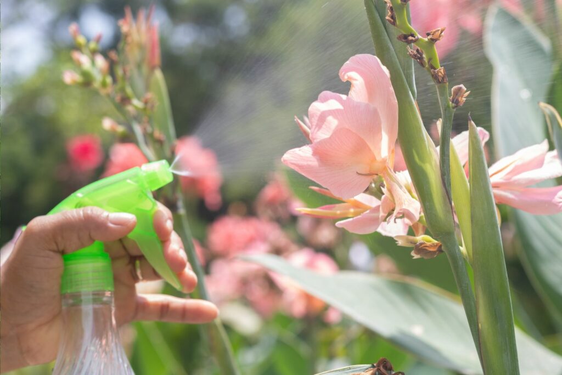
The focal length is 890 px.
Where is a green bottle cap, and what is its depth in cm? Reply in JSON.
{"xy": [87, 271], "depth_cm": 57.5}
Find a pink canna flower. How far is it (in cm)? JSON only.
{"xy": [356, 150], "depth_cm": 46.9}
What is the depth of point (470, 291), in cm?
46.2
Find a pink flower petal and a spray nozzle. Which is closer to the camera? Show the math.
Pink flower petal: pixel (374, 94), depth ≈ 46.8 cm
Spray nozzle: pixel (119, 200), depth ≈ 57.8 cm
Depths: 46.8 < 57.8
Closer to the camera: pink flower petal
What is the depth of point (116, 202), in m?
0.578
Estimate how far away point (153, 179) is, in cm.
57.7
